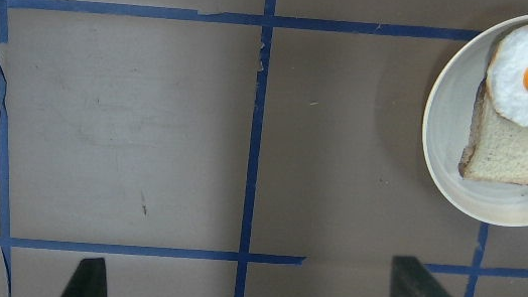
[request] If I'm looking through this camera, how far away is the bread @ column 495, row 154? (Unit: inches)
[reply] 17.1 in.
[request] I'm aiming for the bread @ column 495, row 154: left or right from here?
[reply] It's right for the bread @ column 495, row 154.
